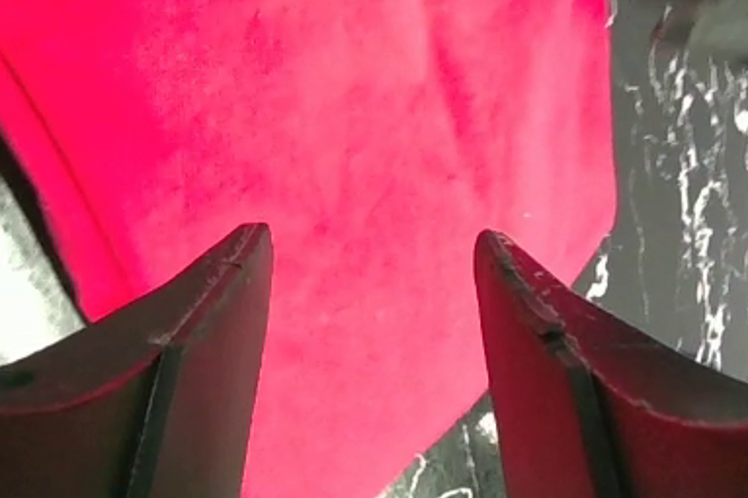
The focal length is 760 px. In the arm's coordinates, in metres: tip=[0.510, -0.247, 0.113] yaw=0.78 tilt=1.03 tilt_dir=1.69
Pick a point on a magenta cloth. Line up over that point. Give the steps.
Magenta cloth: at (321, 30)
Going straight down, the gripper lands at: (176, 193)
Offset right in the picture ≈ 0.047 m
Offset up in the picture ≈ 0.043 m
Picture right, in the arm's axes = (cos(yaw), sin(yaw)) = (cos(0.78), sin(0.78)) = (0.711, 0.703)
Picture up, in the arm's axes = (-sin(yaw), cos(yaw)) = (-0.703, 0.711)
Move = offset right × picture right + offset up × picture up = 0.047 × (0.711, 0.703) + 0.043 × (-0.703, 0.711) = (0.003, 0.064) m
Goal = tip + move = (0.510, -0.247) + (0.003, 0.064) = (0.513, -0.183) m
Distance to move = √(0.003² + 0.064²) = 0.064 m
Lined up before the move (within 0.02 m)? 0.064 ≥ 0.02, so no
